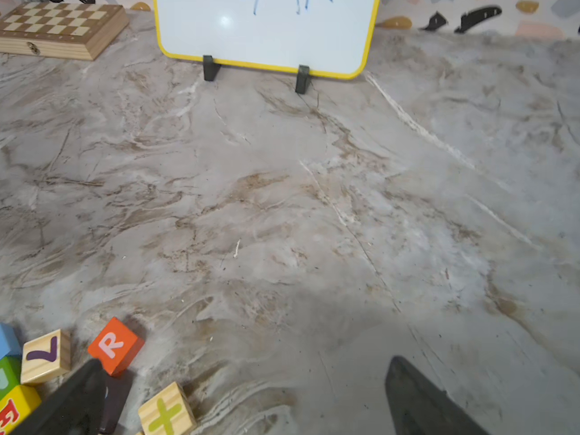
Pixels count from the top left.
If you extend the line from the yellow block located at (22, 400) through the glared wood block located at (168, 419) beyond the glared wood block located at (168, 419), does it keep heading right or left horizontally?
right
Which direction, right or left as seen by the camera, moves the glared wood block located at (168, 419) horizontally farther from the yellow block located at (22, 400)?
right
